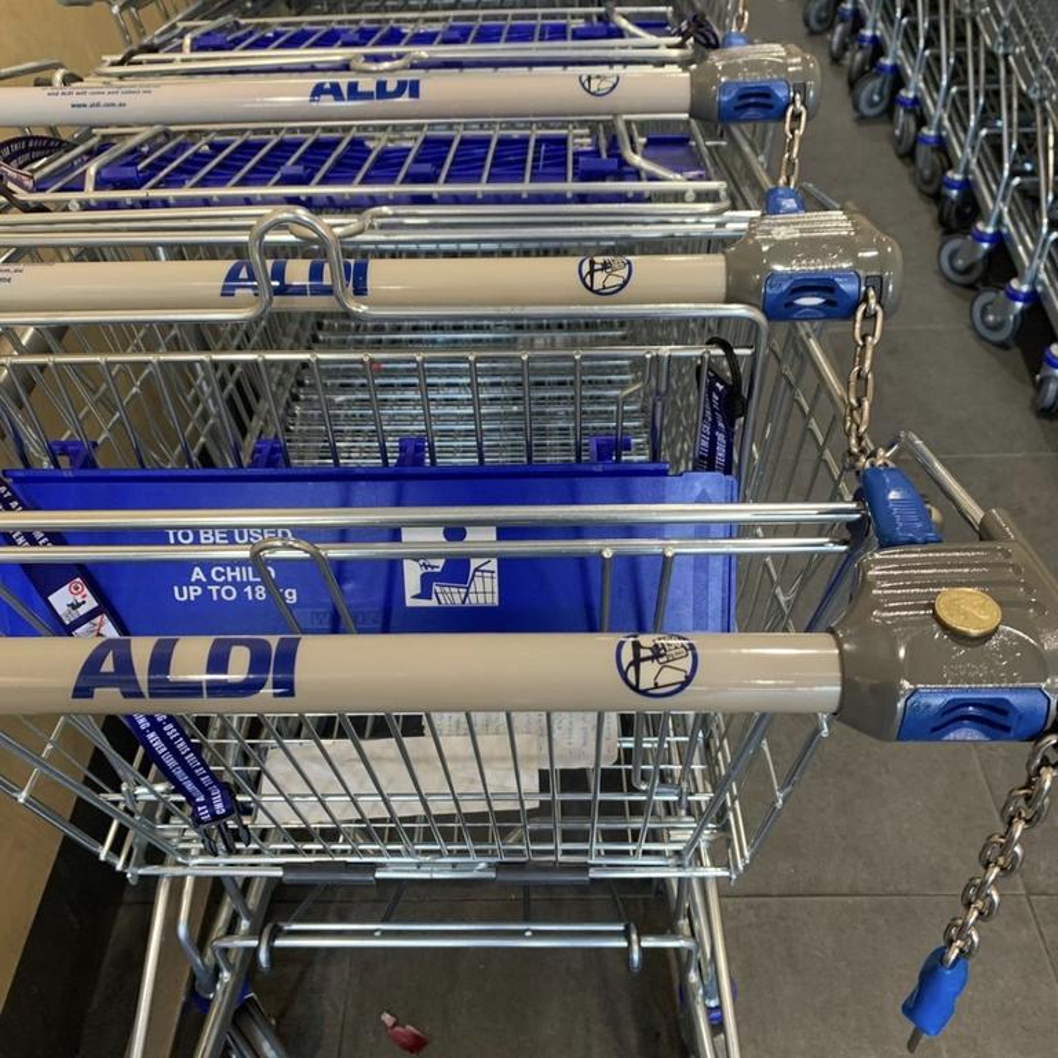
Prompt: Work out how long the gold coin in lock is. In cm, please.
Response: 2.5 cm

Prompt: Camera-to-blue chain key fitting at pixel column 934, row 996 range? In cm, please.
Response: 51.8 cm

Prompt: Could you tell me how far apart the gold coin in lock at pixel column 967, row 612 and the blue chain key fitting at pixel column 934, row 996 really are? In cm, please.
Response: 16.3 cm

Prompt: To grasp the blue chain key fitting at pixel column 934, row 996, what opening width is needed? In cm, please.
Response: 1.7 cm

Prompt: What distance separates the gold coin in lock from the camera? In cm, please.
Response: 47.1 cm

